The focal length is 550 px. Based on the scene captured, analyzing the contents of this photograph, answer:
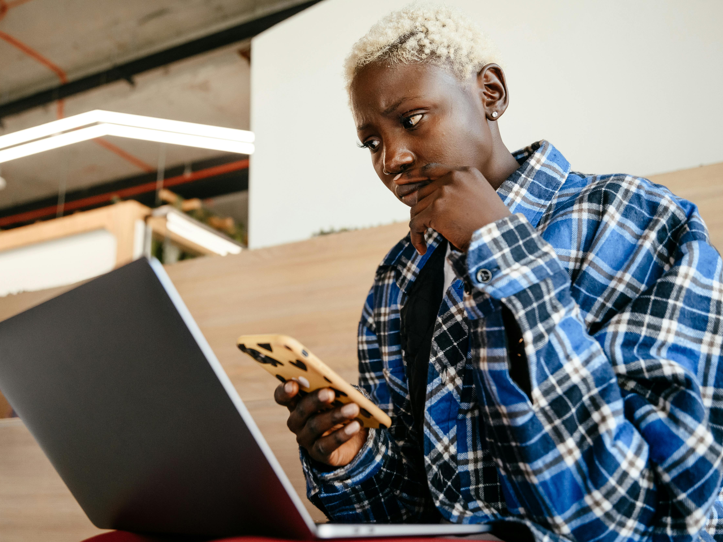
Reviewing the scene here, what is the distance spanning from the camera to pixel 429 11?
0.97m

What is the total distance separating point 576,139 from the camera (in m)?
1.92

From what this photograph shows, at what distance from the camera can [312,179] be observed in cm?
263

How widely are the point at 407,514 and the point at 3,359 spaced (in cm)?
64

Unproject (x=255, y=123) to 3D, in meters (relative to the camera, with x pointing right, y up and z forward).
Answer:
(-0.57, 0.79, 2.96)

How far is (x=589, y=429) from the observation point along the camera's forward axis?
58 centimetres

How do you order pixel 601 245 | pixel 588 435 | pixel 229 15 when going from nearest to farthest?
pixel 588 435 < pixel 601 245 < pixel 229 15

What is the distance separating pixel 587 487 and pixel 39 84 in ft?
16.9

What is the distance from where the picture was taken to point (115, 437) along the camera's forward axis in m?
0.60

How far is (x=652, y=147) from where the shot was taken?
178cm

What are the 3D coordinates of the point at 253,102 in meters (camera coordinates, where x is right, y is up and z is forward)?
(-0.60, 0.93, 3.05)

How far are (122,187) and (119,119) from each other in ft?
13.0

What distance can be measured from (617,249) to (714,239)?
0.70 metres

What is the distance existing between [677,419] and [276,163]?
247cm

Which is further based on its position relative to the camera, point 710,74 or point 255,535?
point 710,74

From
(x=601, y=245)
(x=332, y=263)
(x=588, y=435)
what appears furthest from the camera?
(x=332, y=263)

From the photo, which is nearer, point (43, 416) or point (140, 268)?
point (140, 268)

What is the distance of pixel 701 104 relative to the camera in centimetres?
173

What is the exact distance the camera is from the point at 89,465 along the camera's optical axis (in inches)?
26.2

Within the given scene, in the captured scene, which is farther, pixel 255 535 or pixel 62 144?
pixel 62 144

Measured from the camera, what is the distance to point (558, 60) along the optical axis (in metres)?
2.04

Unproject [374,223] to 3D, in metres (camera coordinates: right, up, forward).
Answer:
(0.06, 0.20, 2.36)

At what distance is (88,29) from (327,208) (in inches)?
99.1
